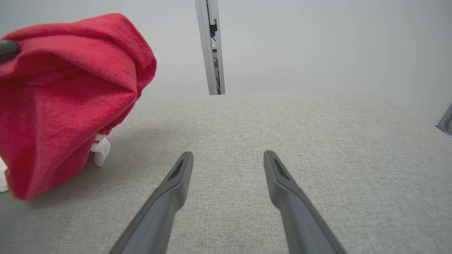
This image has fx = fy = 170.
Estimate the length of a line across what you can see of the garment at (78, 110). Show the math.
Actual size ≈ 14.3 cm
Endpoints: (78, 21), (78, 172)
Apparent size = 172 - 21 = 151 px
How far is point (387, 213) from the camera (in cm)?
15.7
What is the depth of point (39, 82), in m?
0.13
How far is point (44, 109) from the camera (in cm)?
13.1
